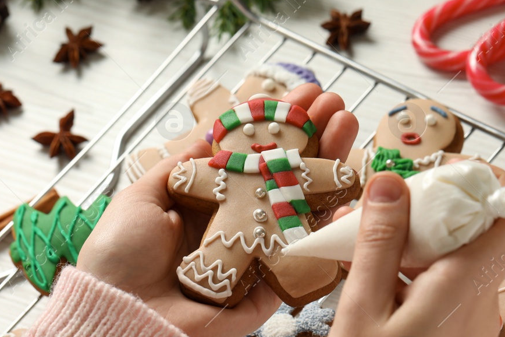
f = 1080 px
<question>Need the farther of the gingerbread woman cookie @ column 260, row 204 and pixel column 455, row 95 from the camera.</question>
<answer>pixel column 455, row 95</answer>
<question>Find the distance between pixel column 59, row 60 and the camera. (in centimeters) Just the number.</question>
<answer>73.8</answer>
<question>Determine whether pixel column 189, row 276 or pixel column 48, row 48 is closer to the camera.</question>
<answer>pixel column 189, row 276</answer>
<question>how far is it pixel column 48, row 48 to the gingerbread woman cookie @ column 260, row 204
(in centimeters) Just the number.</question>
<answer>28.4</answer>
